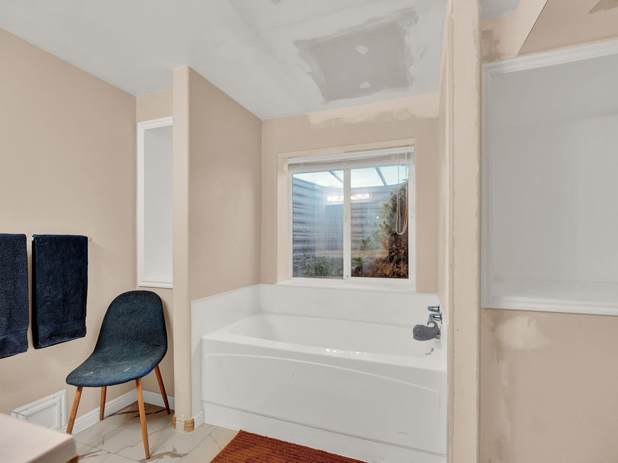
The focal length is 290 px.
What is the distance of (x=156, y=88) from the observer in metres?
2.39

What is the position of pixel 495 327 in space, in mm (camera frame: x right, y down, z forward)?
(858, 443, 1300)

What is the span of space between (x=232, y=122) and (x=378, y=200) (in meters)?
1.46

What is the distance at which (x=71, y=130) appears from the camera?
207cm

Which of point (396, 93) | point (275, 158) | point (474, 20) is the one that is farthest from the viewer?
point (275, 158)

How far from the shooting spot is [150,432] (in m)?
2.03

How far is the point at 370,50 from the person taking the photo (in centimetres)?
183

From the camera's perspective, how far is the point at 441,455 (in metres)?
1.51

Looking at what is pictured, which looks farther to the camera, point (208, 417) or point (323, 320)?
point (323, 320)

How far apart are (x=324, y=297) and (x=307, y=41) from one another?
1953mm

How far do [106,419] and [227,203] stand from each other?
178 centimetres

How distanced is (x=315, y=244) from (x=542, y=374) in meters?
2.07

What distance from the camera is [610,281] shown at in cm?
157

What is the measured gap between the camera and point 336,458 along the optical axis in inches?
67.5

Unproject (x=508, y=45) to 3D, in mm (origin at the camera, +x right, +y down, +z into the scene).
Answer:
(934, -866, 1317)

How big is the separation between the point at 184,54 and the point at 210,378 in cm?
220

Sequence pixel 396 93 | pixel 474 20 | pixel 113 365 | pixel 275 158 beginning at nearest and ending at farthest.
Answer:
1. pixel 474 20
2. pixel 113 365
3. pixel 396 93
4. pixel 275 158

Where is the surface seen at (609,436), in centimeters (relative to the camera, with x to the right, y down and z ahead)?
(127, 86, 117)

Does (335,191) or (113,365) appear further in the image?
(335,191)

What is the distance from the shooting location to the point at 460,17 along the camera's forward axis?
1302mm

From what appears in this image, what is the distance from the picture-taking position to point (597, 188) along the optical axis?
1.58 meters

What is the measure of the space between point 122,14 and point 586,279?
2.99 metres
